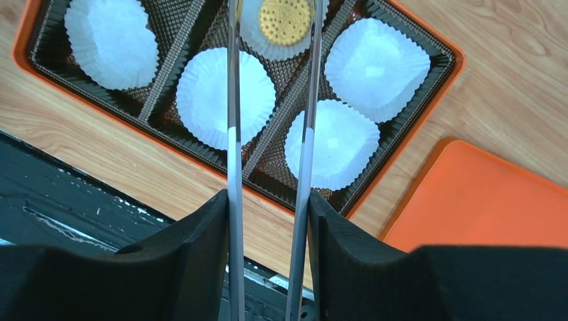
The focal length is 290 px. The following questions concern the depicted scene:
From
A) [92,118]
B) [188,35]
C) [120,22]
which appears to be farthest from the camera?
[92,118]

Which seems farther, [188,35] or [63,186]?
[63,186]

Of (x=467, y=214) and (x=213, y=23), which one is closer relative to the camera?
(x=213, y=23)

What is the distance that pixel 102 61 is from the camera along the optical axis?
0.27 m

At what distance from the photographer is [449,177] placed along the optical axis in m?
0.32

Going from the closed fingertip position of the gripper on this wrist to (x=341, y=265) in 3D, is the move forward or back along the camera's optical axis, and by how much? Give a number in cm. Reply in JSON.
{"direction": "back", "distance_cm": 7.8}

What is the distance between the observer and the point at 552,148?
0.32m

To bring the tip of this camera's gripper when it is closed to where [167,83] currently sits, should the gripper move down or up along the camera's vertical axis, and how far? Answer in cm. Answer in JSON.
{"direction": "up", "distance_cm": 8.6}

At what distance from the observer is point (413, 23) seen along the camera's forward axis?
22.9cm

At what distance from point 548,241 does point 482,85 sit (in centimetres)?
22.1

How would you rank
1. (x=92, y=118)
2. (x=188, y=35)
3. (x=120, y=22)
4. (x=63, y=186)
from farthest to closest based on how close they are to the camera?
1. (x=63, y=186)
2. (x=92, y=118)
3. (x=120, y=22)
4. (x=188, y=35)

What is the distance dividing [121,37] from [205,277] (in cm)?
25.4

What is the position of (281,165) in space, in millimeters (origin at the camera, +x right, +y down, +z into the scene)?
(0, 7, 305)

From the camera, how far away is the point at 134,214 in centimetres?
33.6

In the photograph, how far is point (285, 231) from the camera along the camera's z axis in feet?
1.13

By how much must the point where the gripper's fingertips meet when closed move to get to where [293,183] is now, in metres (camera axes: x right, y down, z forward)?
(0.018, 0.007, 0.163)

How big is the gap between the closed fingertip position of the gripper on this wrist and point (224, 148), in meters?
0.15

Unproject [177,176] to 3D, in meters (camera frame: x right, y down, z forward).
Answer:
(-0.117, 0.020, 0.322)

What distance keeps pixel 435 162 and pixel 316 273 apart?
0.802ft

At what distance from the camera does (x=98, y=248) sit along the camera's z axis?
345 millimetres

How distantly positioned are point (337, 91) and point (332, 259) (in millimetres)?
220

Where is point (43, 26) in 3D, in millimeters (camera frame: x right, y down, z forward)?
(-195, -109, 234)

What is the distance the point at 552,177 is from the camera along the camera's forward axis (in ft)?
1.07

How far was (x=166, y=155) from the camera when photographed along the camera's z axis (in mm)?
314

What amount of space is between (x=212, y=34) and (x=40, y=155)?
234 millimetres

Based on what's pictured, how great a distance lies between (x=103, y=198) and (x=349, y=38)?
318 millimetres

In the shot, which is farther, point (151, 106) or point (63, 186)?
point (63, 186)
